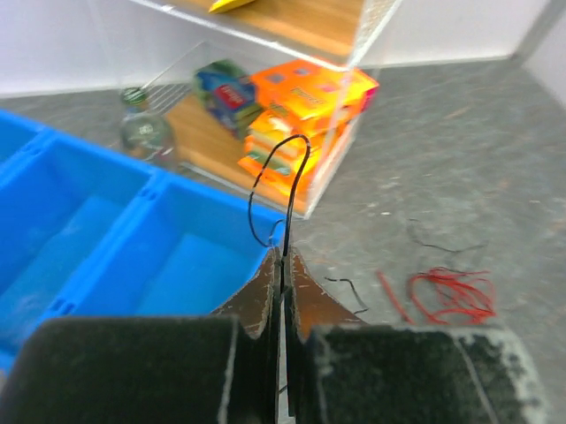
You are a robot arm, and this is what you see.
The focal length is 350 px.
Find which of the surface at <351, 266> and the blue bin @ <106, 265> lies farther from the camera.
The surface at <351, 266>
how far the blue bin @ <106, 265> from the surface at <477, 400>
About 35.3cm
please estimate depth for the surface at <531, 216>
About 54.6cm
Given 90cm, is the surface at <193, 132> nearer the camera than that? Return a boolean.
True
The surface at <119, 76> is how far from the camera?
About 62.9cm
Find the depth of the surface at <477, 400>.
About 2.9cm
